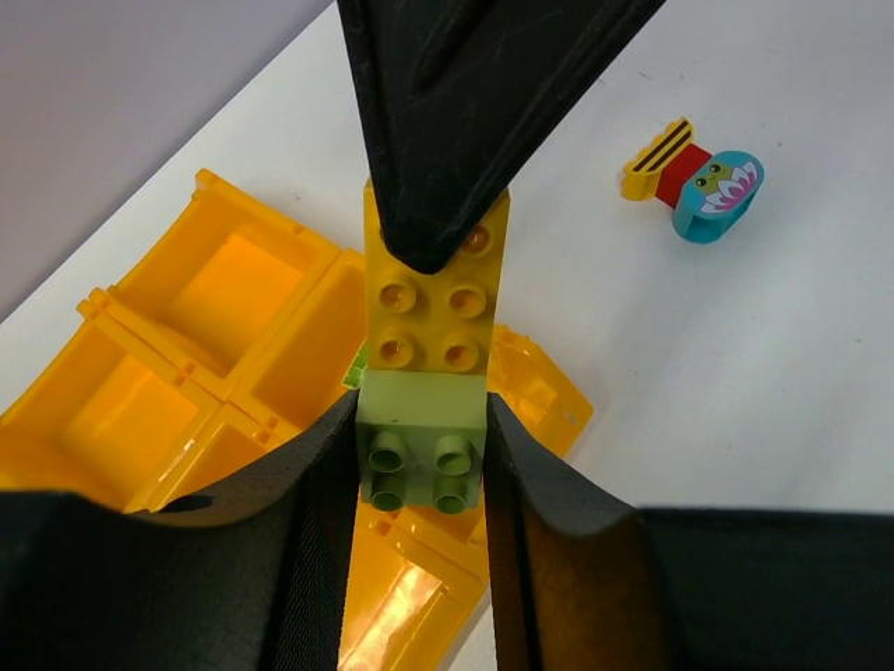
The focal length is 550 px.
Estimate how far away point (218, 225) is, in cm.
45.1
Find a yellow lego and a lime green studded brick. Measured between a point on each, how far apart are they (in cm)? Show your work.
Yellow lego: at (429, 320), depth ≈ 12.8 cm
Lime green studded brick: at (421, 422), depth ≈ 12.6 cm
Difference across the image ≈ 2.4 cm
Depth difference = 12.8 - 12.6 = 0.2 cm
Distance = √(difference across the image² + depth difference²) = √(2.4² + 0.2²) = 2.4 cm
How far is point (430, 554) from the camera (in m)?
0.281
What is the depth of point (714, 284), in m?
0.379
